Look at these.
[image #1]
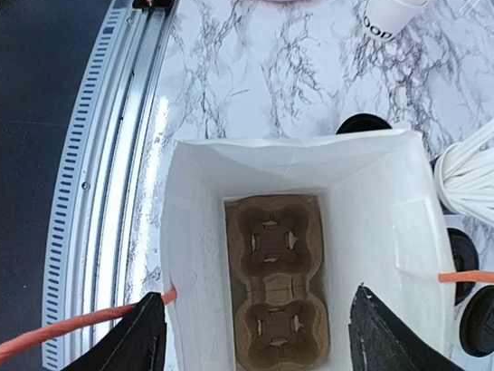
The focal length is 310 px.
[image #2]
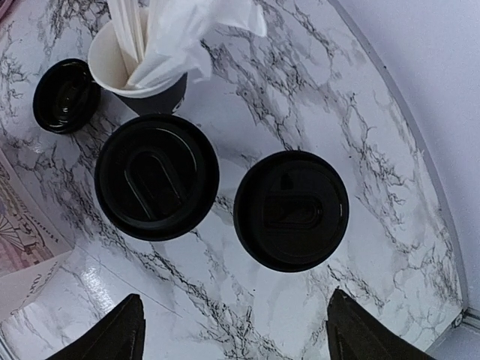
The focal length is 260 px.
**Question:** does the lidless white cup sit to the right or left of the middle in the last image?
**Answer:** left

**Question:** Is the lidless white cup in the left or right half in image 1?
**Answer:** right

